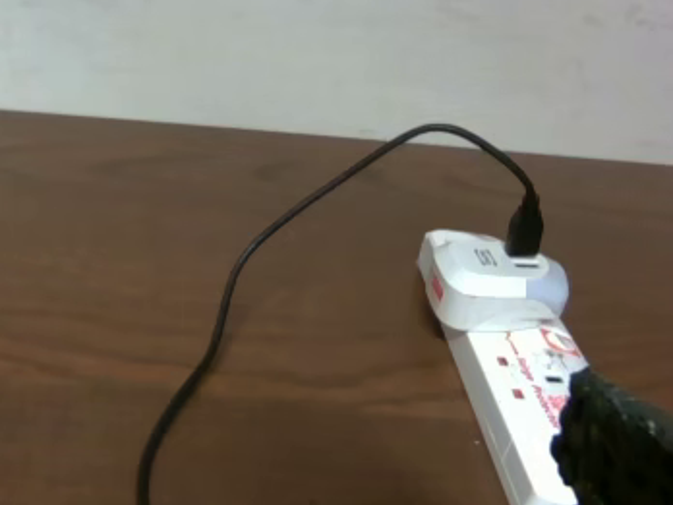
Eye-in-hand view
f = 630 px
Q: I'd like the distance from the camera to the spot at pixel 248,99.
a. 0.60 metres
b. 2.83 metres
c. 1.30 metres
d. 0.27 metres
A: a
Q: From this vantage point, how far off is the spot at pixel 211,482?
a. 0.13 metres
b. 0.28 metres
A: b
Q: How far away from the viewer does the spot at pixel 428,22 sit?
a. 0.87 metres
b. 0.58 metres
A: b
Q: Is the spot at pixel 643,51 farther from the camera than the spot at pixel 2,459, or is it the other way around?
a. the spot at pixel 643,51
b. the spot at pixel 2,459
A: a
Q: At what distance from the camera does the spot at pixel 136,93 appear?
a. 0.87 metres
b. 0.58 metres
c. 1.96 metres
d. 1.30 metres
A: b
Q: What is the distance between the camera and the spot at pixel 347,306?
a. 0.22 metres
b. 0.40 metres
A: b
